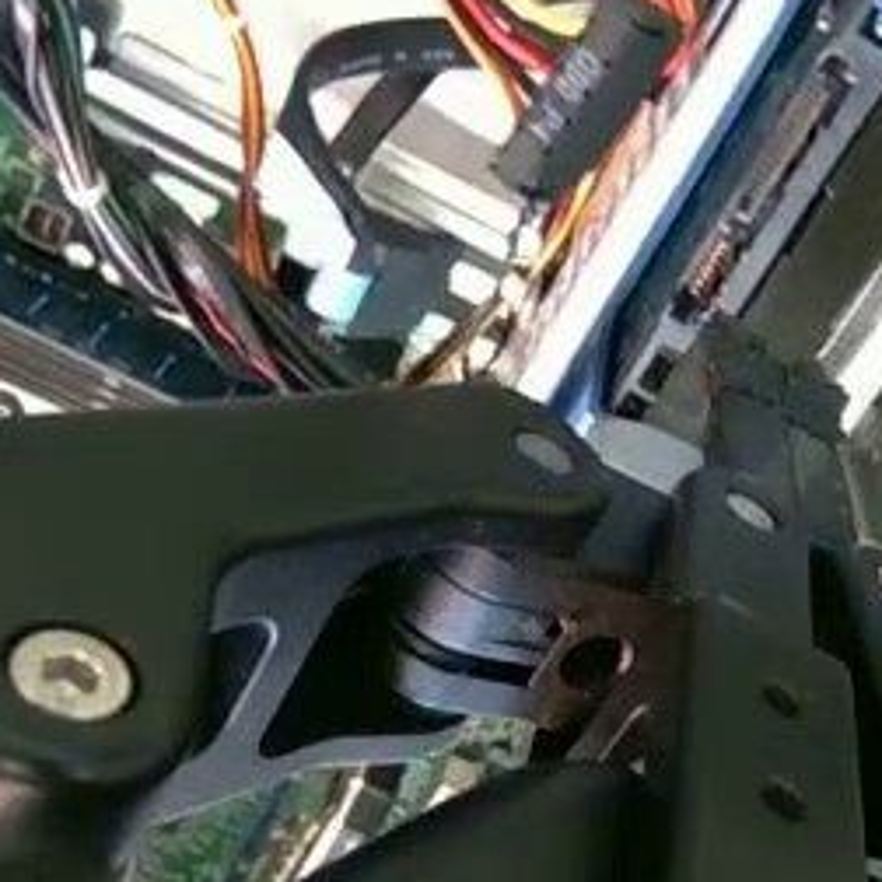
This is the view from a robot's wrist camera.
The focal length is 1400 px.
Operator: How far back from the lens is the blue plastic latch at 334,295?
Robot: I'd estimate 16.3 cm.
